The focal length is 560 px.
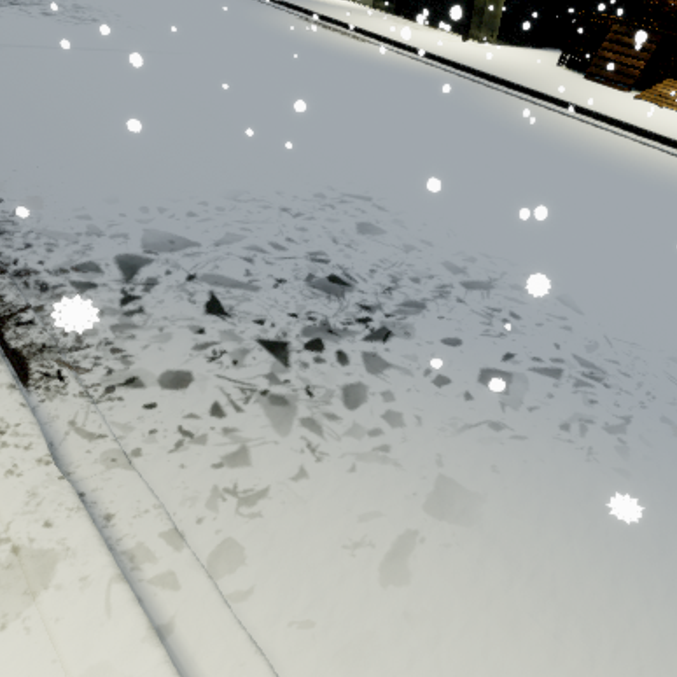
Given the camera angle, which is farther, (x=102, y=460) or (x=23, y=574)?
(x=102, y=460)

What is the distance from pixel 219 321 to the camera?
5515 mm

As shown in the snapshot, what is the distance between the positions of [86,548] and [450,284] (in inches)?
190

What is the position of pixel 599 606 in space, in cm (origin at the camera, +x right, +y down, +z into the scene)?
(162, 166, 310)

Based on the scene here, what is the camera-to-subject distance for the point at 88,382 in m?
4.63

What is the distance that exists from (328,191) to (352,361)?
4.33m

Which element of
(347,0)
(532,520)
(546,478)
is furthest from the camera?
(347,0)

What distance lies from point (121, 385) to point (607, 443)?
13.0 ft

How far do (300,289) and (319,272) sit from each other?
0.47 meters

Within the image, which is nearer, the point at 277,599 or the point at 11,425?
the point at 277,599

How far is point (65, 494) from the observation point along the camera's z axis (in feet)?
10.9

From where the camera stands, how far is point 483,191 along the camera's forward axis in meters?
9.66

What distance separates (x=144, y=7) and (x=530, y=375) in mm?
20747

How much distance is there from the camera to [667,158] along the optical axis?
13515 millimetres

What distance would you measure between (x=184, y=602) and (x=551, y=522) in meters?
2.43

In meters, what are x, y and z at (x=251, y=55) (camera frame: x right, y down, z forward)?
(-2.18, -7.44, 16.91)

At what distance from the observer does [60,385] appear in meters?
4.44

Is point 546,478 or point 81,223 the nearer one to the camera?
point 546,478

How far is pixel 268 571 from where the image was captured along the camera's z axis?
3.24 meters

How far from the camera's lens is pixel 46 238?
661 centimetres

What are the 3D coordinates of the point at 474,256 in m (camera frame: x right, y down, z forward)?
(1.82, -1.05, 7.40)

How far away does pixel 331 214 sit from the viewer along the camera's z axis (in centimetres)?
807

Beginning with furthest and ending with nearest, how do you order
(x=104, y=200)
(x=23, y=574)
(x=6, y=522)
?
(x=104, y=200), (x=6, y=522), (x=23, y=574)
